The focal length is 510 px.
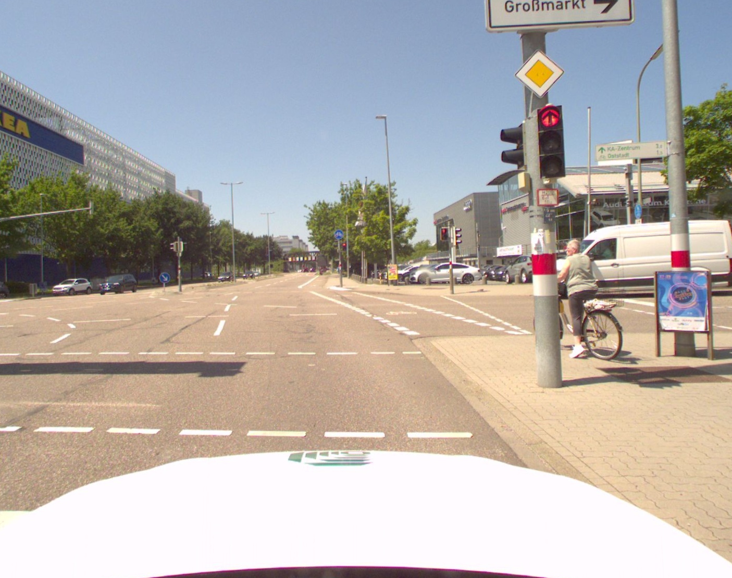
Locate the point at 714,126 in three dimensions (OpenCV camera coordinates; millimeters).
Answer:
(14643, -6838, 22420)

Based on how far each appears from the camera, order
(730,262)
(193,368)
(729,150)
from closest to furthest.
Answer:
(193,368) < (730,262) < (729,150)

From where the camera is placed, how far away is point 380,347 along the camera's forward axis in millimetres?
9047

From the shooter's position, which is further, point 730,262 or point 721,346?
point 730,262

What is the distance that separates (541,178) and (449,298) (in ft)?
121

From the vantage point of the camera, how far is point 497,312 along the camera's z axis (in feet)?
47.7

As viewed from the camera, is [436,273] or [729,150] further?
[436,273]

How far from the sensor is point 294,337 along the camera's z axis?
10386 millimetres

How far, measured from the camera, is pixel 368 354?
329 inches

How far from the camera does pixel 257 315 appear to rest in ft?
48.2

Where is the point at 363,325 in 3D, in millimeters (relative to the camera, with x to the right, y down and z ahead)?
(-105, 845, 12216)

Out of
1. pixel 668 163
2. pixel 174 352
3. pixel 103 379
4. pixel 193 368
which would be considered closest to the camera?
pixel 103 379

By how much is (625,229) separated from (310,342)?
1332 cm

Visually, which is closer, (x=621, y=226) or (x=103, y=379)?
(x=103, y=379)

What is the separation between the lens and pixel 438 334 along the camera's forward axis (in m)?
10.5

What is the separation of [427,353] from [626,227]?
12.7 m

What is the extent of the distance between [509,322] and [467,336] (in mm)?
2603

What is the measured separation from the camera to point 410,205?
3328 centimetres

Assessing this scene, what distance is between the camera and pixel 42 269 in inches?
2842

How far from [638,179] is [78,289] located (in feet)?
170

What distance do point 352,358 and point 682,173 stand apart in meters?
19.3

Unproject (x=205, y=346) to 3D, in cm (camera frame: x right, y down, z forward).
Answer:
(-300, 104, 922)

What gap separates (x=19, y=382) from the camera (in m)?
6.36
